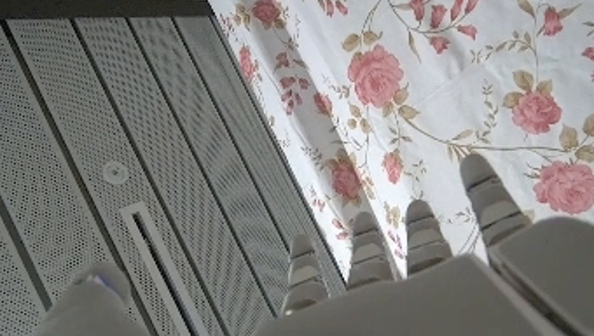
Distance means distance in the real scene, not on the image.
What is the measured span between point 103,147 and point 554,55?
4.073 ft

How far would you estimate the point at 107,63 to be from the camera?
1.41 m

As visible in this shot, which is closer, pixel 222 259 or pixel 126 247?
pixel 126 247

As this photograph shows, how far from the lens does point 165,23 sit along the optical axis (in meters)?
1.65

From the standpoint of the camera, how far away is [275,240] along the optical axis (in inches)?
60.92

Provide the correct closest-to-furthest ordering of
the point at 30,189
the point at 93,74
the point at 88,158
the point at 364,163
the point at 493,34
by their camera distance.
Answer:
the point at 493,34
the point at 364,163
the point at 30,189
the point at 88,158
the point at 93,74

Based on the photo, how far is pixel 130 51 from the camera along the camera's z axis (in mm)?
1486

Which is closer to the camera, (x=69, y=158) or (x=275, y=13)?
(x=275, y=13)

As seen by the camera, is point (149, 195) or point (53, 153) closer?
point (53, 153)

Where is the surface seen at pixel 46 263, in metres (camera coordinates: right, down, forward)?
(-0.668, 0.236, 1.057)

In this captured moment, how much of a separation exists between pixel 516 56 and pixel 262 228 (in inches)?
46.88

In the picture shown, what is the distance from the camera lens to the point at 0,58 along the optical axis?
3.923ft

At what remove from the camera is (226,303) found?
131.5 cm

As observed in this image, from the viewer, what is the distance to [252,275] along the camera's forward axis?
4.652 feet

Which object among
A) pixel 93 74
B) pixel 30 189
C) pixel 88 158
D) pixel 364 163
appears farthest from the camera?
pixel 93 74

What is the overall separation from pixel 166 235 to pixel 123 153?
0.949 ft

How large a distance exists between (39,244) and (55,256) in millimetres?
48

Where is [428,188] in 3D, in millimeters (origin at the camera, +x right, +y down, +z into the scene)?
(191, 28, 554)

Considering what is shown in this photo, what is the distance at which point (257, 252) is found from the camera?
1.47 meters

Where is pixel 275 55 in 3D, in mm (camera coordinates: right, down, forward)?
(-37, -182, 699)

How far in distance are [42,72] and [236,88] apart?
0.73 m

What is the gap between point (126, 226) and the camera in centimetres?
121.9

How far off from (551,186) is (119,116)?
1.29 metres
